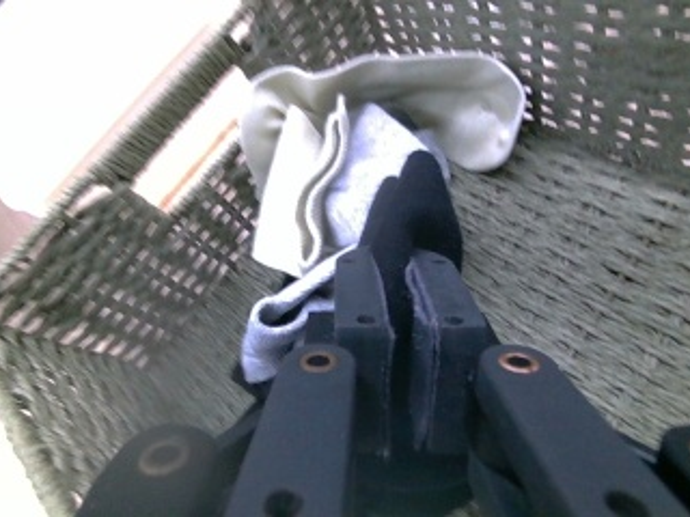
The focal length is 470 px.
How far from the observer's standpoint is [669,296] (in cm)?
20.2

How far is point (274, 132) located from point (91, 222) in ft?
0.326

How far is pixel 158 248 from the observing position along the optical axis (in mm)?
245

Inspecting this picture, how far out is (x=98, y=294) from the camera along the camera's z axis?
23.3 cm

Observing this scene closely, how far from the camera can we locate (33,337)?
216mm

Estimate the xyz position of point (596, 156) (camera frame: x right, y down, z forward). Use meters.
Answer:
(0.130, -0.053, 0.241)

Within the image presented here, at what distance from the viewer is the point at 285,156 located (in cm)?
23.6

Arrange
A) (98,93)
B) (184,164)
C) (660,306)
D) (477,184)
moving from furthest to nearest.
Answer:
(98,93), (184,164), (477,184), (660,306)

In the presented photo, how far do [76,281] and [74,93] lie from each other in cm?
24.9

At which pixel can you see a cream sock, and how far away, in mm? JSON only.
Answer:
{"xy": [410, 91], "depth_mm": 243}

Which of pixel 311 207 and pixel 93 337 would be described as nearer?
pixel 311 207

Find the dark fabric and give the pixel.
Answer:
(415, 212)

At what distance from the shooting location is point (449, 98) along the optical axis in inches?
9.74

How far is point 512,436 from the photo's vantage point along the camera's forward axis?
0.198ft

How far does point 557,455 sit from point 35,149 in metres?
0.372

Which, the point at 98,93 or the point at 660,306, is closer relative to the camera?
the point at 660,306

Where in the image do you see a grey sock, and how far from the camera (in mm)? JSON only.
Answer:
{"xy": [367, 147], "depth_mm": 224}

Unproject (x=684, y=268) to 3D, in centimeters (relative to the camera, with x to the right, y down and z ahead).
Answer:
(15.0, 0.4, 20.4)

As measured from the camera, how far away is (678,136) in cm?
20.5

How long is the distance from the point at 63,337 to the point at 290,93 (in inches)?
6.52
